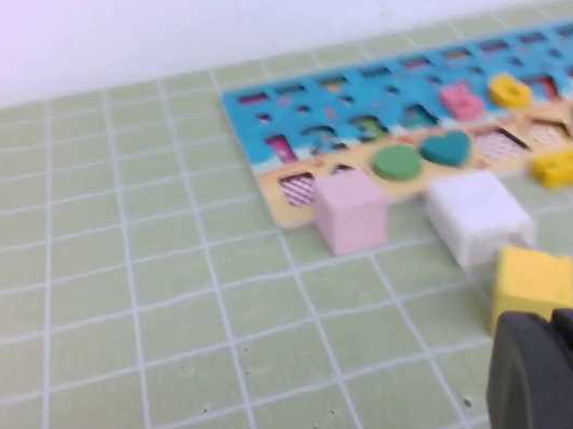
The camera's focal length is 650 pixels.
<question>Is the list [the yellow cube at pixel column 537, row 280, the pink cube at pixel column 351, row 205] already sorted by image x from largest to smallest, with x growing rightward?</question>
<answer>yes</answer>
<question>If someone named the wrong side of the yellow cube at pixel column 537, row 280 for the pink cube at pixel column 351, row 205 from the camera's view, which side would a correction say: left or right?</question>
<answer>left</answer>
